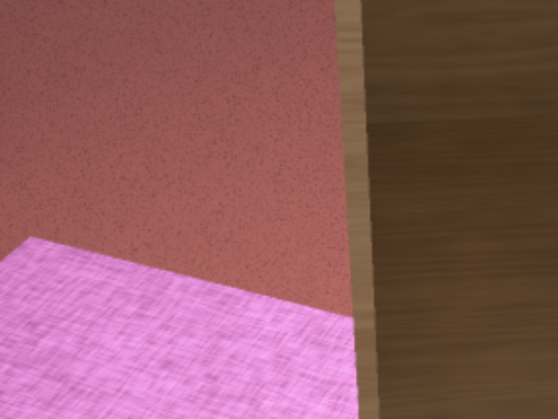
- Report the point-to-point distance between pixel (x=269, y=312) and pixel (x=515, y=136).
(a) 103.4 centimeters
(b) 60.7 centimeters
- b
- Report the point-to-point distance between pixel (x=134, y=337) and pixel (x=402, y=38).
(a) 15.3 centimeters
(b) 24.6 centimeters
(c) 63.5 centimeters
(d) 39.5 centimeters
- c
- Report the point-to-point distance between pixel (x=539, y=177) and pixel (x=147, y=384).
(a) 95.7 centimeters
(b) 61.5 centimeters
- b
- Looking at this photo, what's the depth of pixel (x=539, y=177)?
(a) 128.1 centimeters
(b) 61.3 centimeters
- b
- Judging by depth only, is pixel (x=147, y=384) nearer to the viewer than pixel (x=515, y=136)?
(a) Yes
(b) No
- b
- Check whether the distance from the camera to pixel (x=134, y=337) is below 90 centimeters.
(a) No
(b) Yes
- a
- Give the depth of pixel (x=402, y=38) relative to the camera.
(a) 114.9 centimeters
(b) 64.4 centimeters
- b
